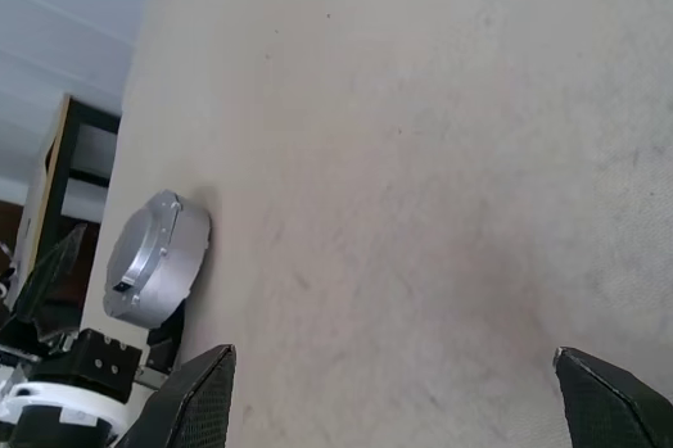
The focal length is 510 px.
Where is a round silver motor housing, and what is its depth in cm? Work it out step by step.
Position in the image: (158, 253)
Edge pixels: (129, 321), (183, 198)
Size in pixels = sqrt((183 - 129)^2 + (321 - 198)^2) = 134 px
Actual size: about 8.7 cm
Depth = focal length * actual size / size in pixels = 510 * 8.7 / 134 = 33.1 cm
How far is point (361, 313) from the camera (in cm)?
18.9
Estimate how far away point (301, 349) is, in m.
0.217
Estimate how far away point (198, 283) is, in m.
0.332
